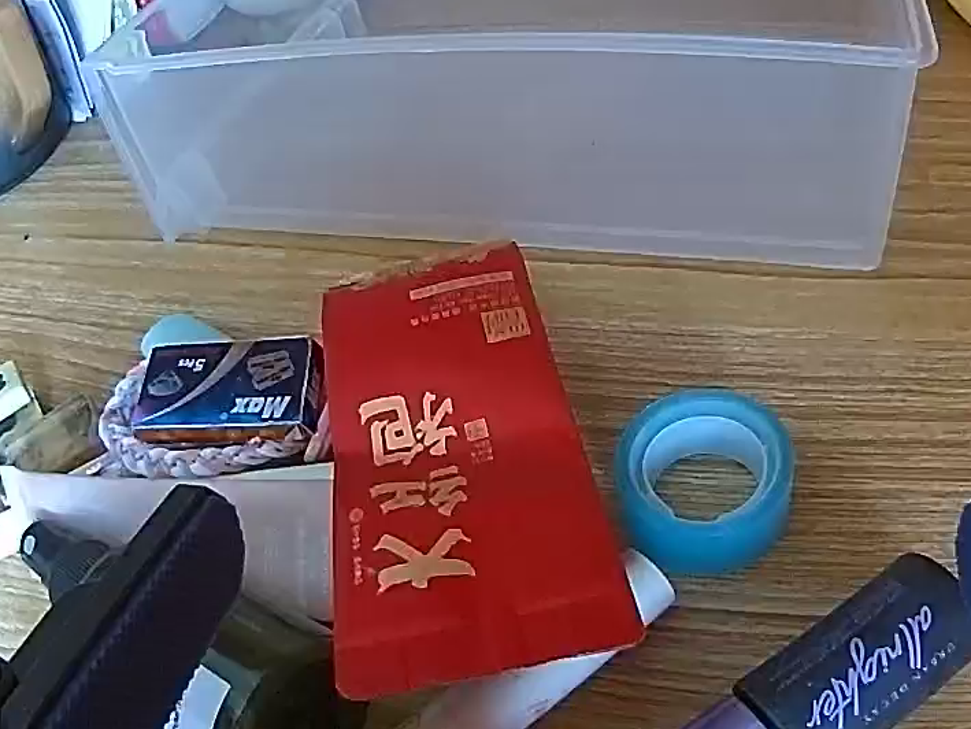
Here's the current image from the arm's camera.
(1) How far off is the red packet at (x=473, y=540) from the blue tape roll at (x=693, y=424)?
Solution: 5.9cm.
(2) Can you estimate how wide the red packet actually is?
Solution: 5.4cm.
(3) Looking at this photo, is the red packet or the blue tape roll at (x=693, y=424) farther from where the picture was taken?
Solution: The blue tape roll.
